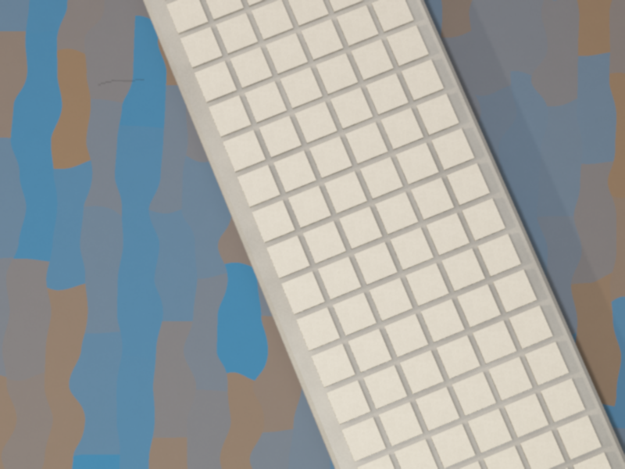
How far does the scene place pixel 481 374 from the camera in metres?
0.802

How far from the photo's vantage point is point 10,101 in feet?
2.766

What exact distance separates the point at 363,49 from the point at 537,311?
6.11 inches

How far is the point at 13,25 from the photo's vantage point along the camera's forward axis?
85.0 centimetres

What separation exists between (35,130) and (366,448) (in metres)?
0.229

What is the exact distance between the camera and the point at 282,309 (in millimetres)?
810

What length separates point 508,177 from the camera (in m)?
0.837

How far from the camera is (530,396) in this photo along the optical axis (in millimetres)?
800

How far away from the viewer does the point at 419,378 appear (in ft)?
2.629

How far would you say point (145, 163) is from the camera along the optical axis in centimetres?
83.7

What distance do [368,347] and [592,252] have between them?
12.4 centimetres

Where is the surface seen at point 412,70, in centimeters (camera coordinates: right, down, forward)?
(4.9, -8.1, 83.0)

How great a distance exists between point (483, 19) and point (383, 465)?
0.232 m

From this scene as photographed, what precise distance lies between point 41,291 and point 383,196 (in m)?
0.175

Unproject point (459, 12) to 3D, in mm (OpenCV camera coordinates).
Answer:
(75, -113, 853)

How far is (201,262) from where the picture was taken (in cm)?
82.8

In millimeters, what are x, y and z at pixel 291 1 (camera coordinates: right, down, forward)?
(-11, -116, 836)

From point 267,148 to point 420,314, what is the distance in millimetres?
111
